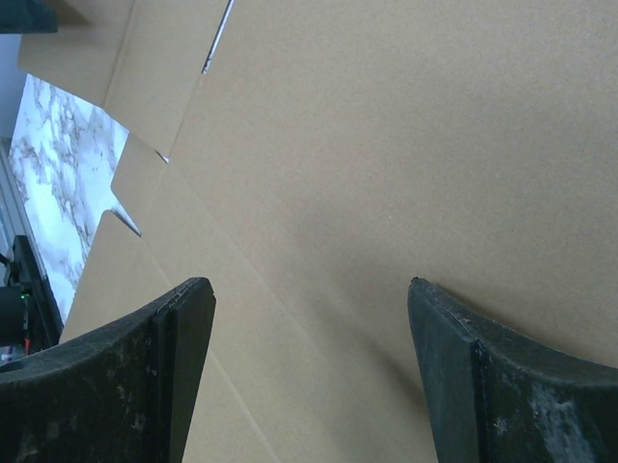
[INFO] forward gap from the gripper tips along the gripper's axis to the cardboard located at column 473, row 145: 3 cm.
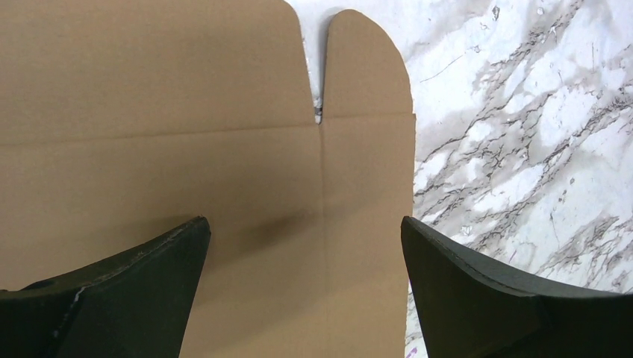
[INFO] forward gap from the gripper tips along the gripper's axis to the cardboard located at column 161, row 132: 3 cm.
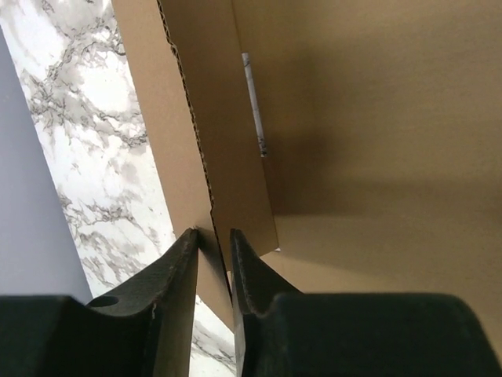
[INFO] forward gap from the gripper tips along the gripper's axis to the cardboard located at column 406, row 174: 2 cm.
